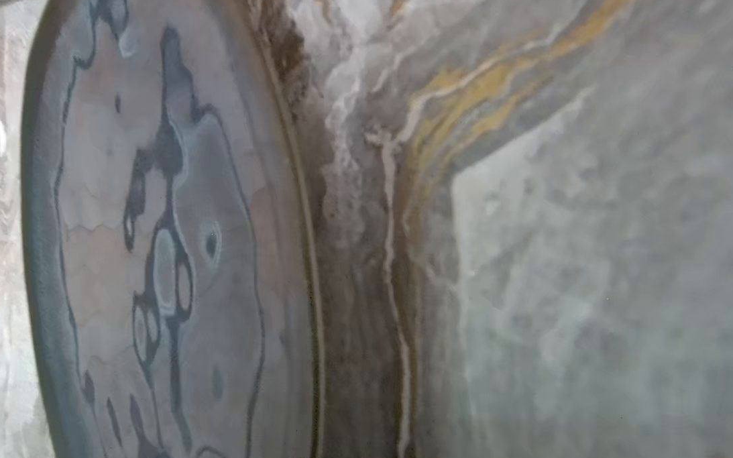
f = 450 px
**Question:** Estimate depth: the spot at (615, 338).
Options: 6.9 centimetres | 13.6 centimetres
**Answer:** 6.9 centimetres

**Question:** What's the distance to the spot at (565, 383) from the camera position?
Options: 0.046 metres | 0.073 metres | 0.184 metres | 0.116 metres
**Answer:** 0.073 metres

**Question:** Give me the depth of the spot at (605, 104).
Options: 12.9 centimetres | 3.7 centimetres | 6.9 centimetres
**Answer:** 6.9 centimetres

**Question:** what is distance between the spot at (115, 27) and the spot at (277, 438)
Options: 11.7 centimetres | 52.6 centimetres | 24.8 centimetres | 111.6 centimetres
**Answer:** 11.7 centimetres

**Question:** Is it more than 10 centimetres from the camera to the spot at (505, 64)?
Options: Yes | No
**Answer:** No

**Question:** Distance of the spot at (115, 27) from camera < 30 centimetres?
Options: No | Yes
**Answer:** Yes

